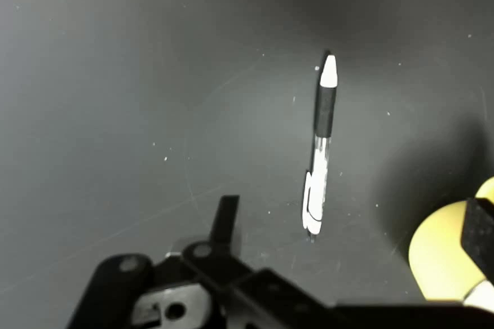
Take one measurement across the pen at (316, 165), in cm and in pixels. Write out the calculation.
Actual size ≈ 14.1 cm
Endpoints: (309, 238), (329, 53)
Apparent size = sqrt((329 - 309)^2 + (238 - 53)^2) = 186 px
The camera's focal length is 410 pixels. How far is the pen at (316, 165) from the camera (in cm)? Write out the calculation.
Distance = focal length * actual size / apparent size = 410 * 14.1 / 186 = 31.1 cm
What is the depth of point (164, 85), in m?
0.27
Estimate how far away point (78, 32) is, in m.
0.25
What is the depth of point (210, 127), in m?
0.28
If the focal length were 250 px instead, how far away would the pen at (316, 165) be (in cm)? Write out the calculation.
Distance = focal length * actual size / apparent size = 250 * 14.1 / 186 = 19.0 cm
